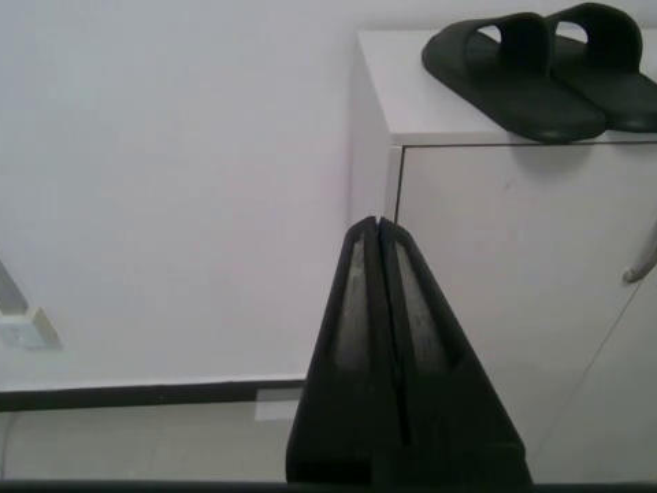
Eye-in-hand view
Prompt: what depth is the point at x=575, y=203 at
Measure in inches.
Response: 14.7 in

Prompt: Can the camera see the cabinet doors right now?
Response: yes

